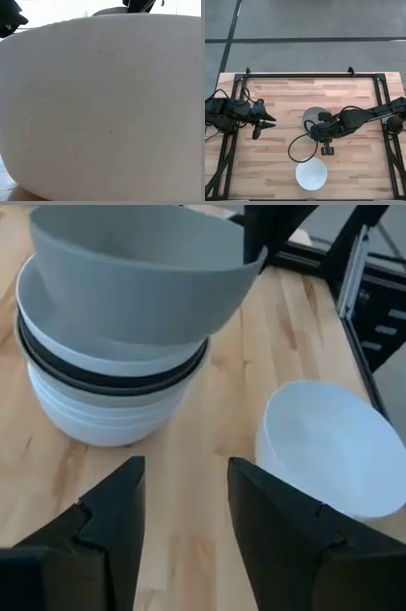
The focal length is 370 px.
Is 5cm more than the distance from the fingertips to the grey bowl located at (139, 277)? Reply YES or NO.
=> NO
